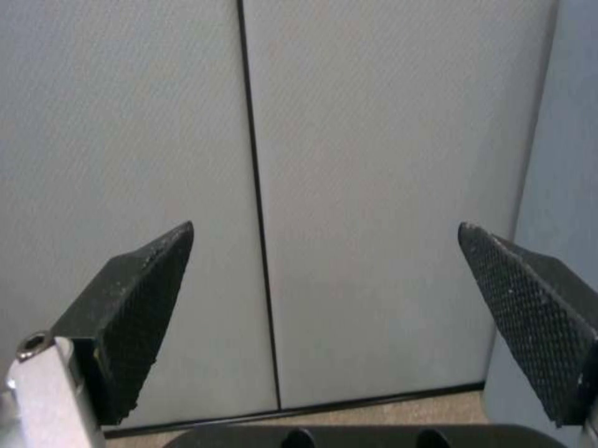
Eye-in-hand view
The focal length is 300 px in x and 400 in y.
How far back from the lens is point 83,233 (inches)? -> Approx. 17.9 inches
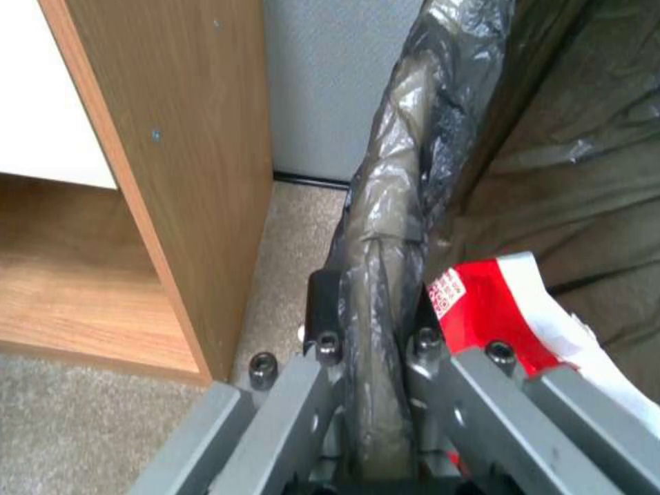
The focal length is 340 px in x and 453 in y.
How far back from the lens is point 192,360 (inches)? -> Approx. 15.1 inches
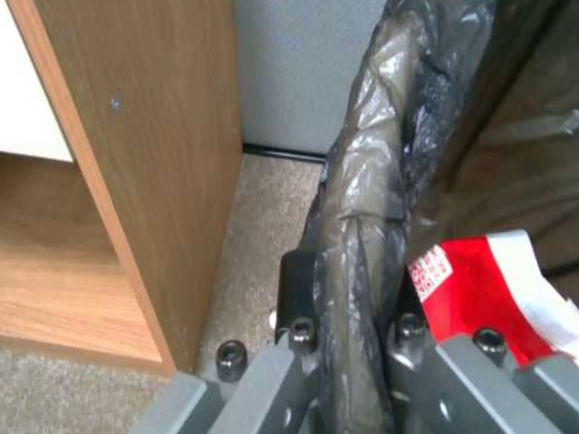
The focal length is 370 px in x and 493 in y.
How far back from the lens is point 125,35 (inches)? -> Approx. 9.5 inches
